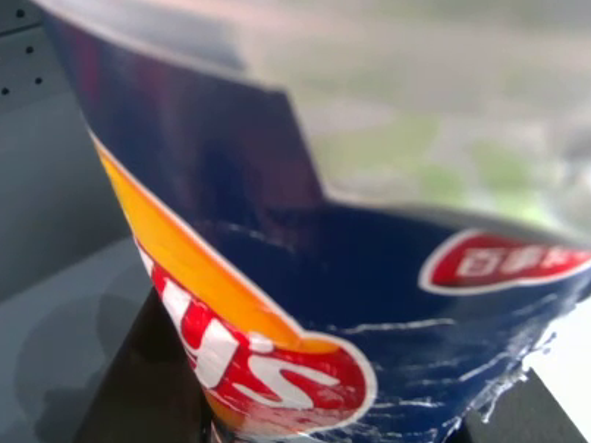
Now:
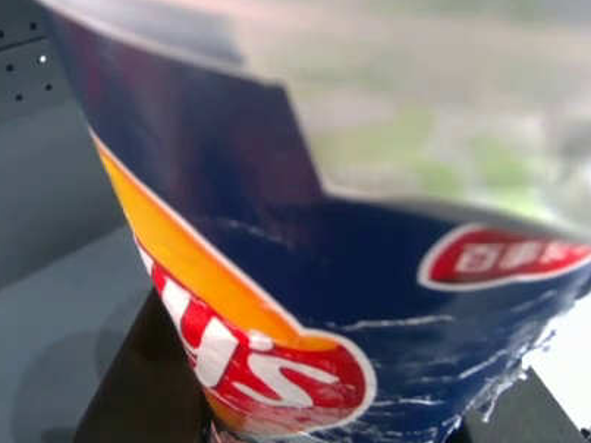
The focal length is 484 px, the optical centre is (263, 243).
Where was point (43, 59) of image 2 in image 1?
hidden
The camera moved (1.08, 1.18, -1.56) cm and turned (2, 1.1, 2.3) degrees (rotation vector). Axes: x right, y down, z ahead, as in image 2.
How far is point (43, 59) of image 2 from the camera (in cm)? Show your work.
In image 1: hidden, so can't triangulate
Depth: about 33.6 cm
